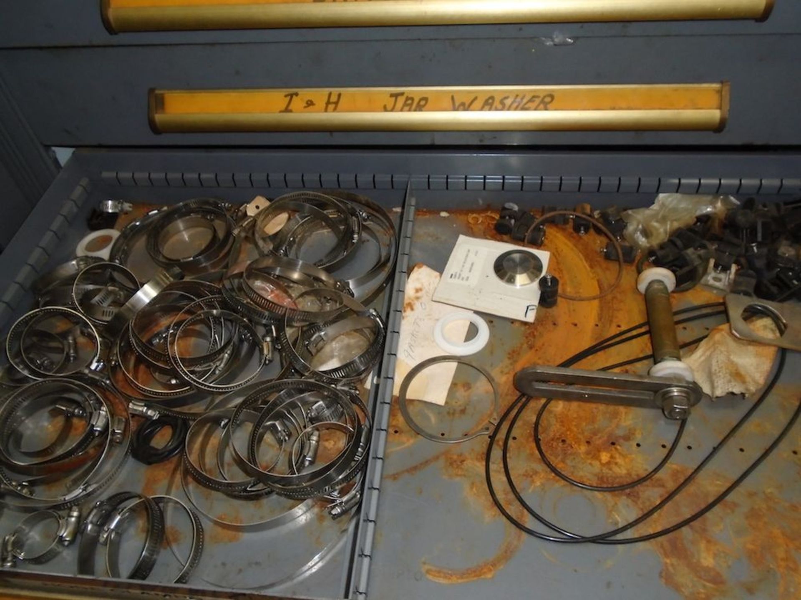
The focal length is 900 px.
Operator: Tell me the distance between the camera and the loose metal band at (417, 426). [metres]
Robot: About 0.759 metres.
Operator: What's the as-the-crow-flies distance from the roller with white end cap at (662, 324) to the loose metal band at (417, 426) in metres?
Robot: About 0.226 metres.
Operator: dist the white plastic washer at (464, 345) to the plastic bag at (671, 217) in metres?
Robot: About 0.237 metres.
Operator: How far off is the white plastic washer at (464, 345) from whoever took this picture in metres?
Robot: About 0.805 metres.
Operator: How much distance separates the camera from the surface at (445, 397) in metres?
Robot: About 0.776 metres.
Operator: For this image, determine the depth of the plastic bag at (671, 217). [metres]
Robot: About 0.854 metres.
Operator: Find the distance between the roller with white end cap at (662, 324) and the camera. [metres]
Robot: About 0.768 metres.
